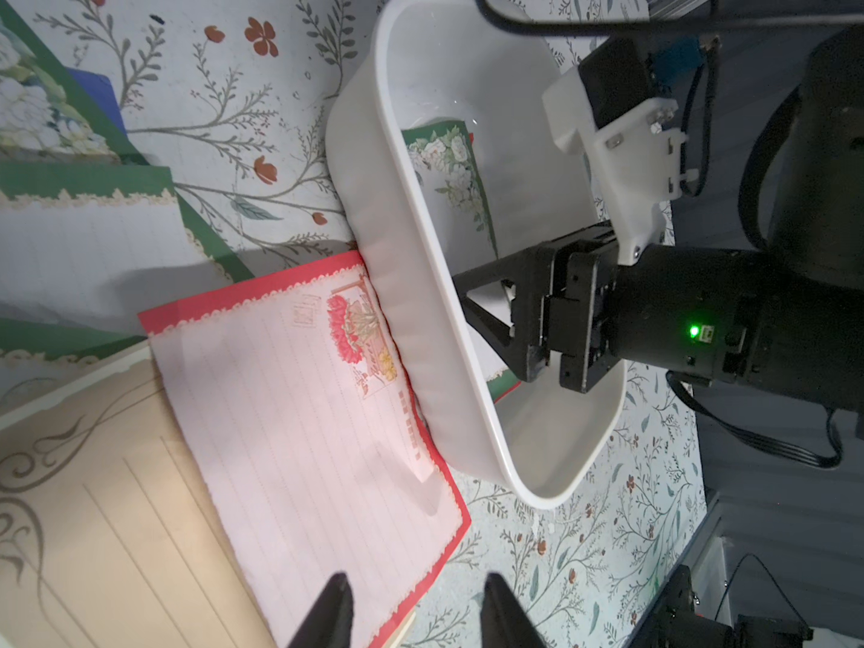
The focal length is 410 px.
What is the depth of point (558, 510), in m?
0.345
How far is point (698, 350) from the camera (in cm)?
17.5
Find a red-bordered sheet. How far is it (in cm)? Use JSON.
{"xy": [324, 470], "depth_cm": 18.4}
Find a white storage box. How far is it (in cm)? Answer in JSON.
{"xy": [444, 66], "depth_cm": 23.8}
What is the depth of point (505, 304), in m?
0.233
